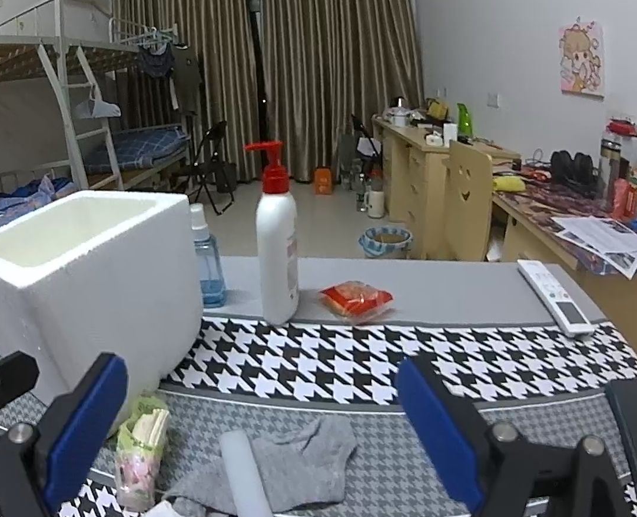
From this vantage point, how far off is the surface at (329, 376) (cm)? 33.4 cm.
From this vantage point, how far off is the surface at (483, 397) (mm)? 302 mm.
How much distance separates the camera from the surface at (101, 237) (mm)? 223 mm.
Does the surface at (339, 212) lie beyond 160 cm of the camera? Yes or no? Yes.
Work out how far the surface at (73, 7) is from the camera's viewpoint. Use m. 2.344 m.
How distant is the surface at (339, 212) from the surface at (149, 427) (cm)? 281.9 cm.
